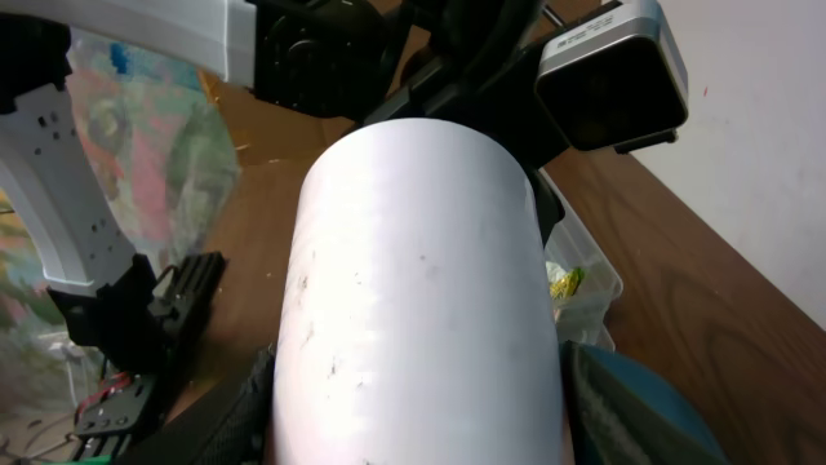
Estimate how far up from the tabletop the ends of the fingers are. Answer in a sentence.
I'd estimate 12.7 inches.
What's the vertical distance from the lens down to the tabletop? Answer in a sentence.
It's 16.0 inches up.
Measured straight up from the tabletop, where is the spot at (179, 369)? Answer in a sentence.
It's 0.0 inches up.
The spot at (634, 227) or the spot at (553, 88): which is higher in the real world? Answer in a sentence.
The spot at (553, 88) is higher.
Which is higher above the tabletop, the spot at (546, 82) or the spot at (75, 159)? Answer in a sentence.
The spot at (546, 82) is higher.
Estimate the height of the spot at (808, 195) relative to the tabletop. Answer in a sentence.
Its height is 4.8 inches.
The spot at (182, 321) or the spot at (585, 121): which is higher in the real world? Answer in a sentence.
It's the spot at (585, 121).
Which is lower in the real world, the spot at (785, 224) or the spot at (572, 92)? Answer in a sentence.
It's the spot at (785, 224).
